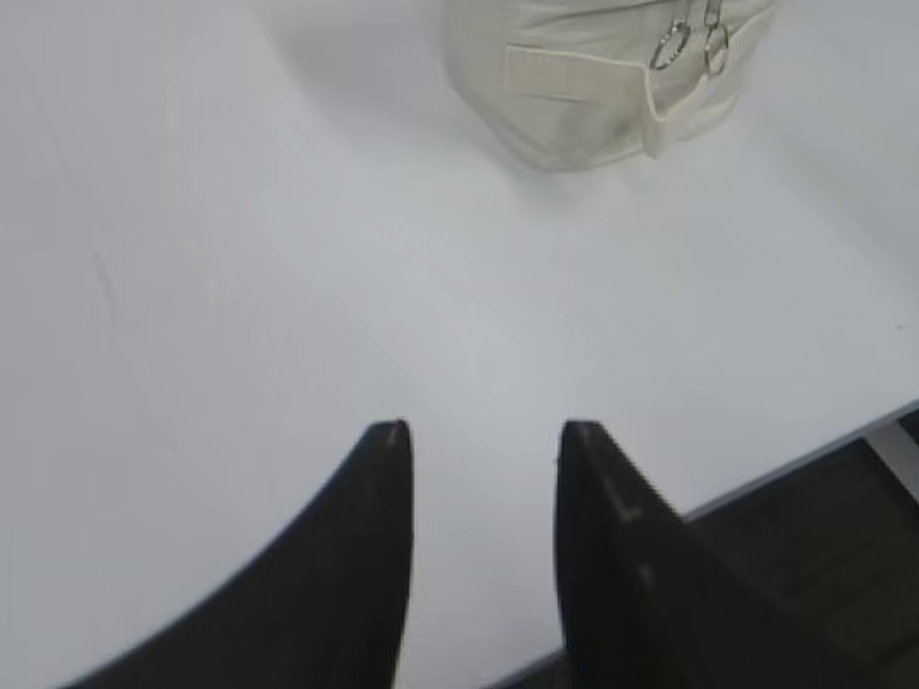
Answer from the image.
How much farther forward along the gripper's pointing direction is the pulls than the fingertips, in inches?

Approximately 14.3 in

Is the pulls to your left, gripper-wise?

No

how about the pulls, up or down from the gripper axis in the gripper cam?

Up

